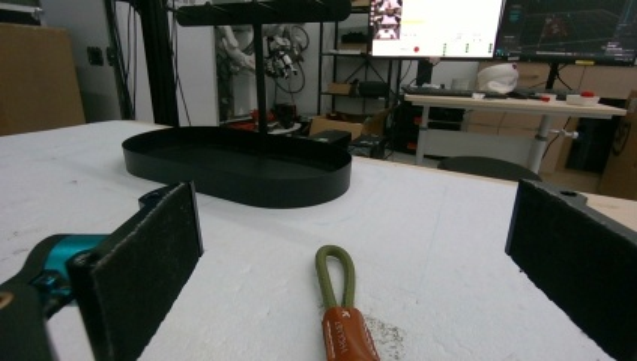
The spot at (x=397, y=75) is it farther from camera than the spot at (x=176, y=307)? -> yes
what is distance of the spot at (x=418, y=318) to the camera -> 18.1 cm
I want to know how far the spot at (x=537, y=325) is from the camera. -> 17.7 cm
distance from camera to the spot at (x=568, y=145)? -> 224.9 cm
Is it the spot at (x=188, y=263) or the spot at (x=361, y=50) that's farther from the camera? -> the spot at (x=361, y=50)
